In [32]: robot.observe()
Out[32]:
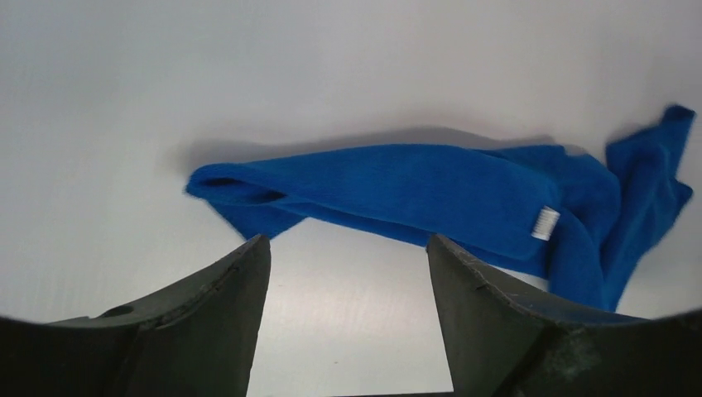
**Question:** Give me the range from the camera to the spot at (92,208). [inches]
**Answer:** 8.7

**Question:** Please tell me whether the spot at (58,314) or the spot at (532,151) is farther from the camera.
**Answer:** spot at (532,151)

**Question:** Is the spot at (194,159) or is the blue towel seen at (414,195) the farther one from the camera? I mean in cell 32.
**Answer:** blue towel seen at (414,195)

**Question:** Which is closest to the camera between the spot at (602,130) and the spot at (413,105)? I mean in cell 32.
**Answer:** spot at (413,105)

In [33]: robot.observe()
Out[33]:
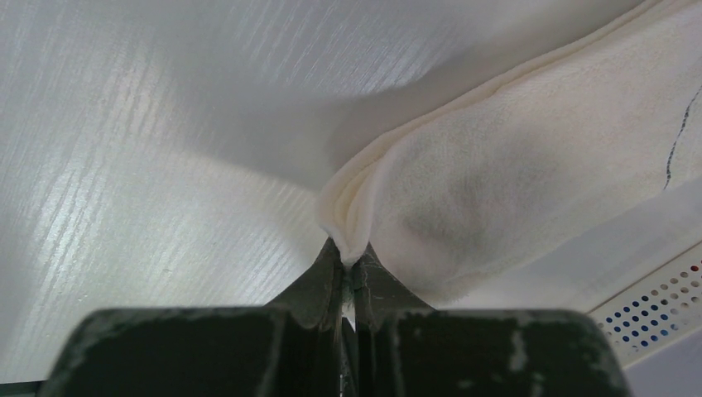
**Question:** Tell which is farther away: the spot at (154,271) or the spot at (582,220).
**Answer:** spot at (582,220)

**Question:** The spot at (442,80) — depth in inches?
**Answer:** 5.3

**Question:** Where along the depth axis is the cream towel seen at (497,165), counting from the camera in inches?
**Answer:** 6.8

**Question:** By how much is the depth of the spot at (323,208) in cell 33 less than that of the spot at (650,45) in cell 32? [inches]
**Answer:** 8.0

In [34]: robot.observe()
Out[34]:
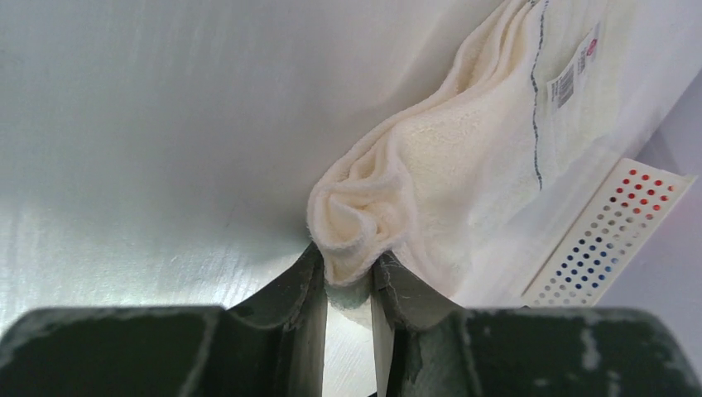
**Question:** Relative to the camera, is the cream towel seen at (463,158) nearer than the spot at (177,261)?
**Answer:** no

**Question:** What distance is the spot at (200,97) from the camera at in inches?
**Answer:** 3.5

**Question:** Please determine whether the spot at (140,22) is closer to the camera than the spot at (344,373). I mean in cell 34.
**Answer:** yes

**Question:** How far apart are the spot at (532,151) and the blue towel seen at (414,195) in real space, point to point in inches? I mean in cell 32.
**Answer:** 4.8

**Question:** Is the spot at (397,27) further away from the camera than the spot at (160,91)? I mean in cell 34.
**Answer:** yes

